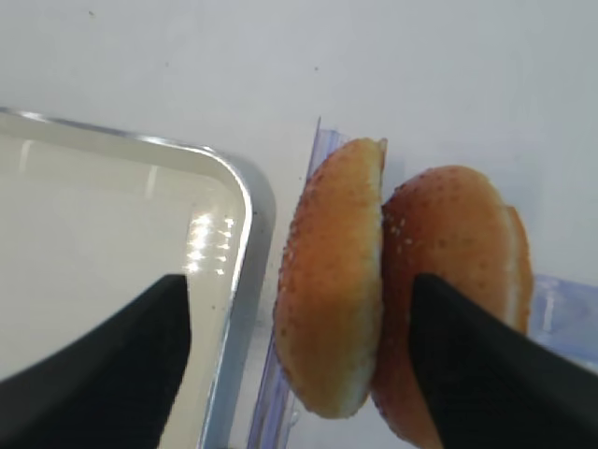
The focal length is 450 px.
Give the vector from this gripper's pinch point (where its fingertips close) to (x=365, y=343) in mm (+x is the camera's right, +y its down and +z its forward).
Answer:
(17, 9, -6)

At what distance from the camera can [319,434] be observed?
0.702ft

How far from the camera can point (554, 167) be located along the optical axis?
0.21 meters

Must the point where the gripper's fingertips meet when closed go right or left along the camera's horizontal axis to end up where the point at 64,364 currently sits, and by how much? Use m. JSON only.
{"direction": "left", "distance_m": 0.039}

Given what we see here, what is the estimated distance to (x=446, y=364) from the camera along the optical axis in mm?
98

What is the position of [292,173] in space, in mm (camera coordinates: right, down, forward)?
(-4, -18, 219)

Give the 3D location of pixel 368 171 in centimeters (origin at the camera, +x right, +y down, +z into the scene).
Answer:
(1.9, -1.1, 12.9)

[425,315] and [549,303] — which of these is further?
[549,303]

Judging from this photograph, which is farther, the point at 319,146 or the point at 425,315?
the point at 319,146

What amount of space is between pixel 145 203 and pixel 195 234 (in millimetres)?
29

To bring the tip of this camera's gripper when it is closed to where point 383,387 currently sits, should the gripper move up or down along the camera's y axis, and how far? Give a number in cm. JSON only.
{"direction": "down", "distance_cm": 2.7}

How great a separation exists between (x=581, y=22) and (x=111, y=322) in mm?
234

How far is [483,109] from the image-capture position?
21.4 centimetres

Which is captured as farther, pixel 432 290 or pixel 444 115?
pixel 444 115

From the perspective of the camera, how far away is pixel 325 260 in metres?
0.12

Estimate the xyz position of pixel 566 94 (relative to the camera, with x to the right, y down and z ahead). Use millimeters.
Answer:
(122, -53, 212)

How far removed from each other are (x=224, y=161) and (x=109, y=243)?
2.94 inches

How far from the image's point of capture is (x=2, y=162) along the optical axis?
0.23 metres

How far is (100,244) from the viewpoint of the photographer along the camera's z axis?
0.22 metres

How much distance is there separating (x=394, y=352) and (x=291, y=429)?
0.356 ft

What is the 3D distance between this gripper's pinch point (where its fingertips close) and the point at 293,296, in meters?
0.005

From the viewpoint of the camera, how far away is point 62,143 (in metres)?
0.22

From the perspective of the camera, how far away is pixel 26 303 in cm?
22.2

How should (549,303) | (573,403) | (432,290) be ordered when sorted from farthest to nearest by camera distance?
(549,303), (432,290), (573,403)

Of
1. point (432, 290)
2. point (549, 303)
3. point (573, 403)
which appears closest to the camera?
point (573, 403)

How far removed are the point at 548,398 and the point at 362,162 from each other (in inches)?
3.18

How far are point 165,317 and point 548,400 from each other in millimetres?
75
